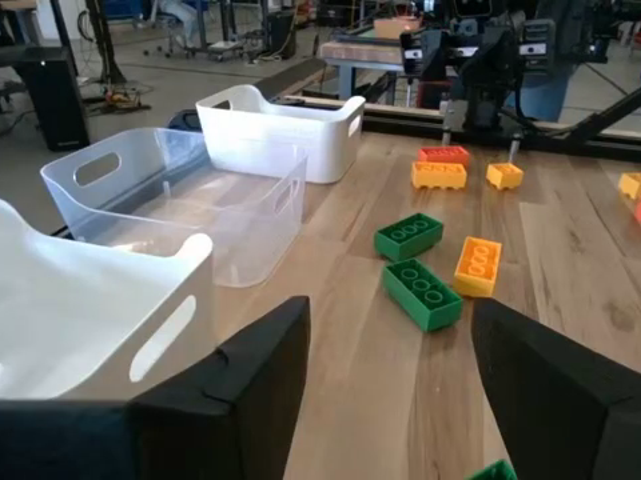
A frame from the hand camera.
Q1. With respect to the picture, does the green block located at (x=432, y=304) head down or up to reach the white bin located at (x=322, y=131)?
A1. up

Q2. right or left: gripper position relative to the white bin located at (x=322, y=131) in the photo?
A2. right

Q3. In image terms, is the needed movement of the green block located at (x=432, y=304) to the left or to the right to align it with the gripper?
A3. left

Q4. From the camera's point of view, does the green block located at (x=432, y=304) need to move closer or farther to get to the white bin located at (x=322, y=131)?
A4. farther

